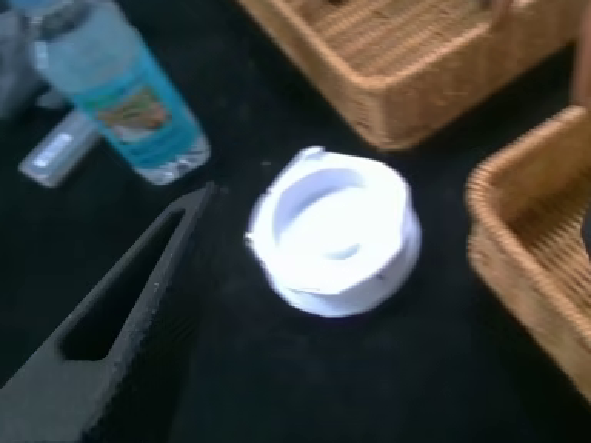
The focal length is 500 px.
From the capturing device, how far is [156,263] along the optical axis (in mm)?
104

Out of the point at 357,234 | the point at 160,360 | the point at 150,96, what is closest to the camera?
the point at 160,360

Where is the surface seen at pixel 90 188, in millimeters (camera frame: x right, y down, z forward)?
(-165, -27, 434)

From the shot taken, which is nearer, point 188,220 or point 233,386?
point 188,220

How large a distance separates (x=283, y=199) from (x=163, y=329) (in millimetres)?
238

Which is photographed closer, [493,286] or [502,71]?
[493,286]

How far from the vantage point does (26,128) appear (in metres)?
0.49

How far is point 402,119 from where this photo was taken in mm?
331

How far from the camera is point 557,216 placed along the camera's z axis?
29.0cm

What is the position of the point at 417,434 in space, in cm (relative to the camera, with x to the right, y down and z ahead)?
(6.6, 11.4, 25.9)

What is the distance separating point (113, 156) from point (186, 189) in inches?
3.43

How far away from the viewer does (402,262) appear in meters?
0.30

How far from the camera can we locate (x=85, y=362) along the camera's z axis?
0.275ft

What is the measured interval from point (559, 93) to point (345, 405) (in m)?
0.26

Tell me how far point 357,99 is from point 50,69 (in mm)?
185

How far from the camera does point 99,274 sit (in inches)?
15.13

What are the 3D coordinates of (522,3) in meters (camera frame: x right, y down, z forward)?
(0.144, -0.139, 0.302)

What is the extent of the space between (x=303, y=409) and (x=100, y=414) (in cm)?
22.8

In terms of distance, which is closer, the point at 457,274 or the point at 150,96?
the point at 457,274

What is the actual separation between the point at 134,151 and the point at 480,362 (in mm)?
271

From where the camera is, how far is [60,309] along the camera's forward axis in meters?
0.38

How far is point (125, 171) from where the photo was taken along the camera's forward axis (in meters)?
0.43

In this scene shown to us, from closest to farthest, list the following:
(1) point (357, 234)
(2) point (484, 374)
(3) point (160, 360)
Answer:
(3) point (160, 360), (2) point (484, 374), (1) point (357, 234)
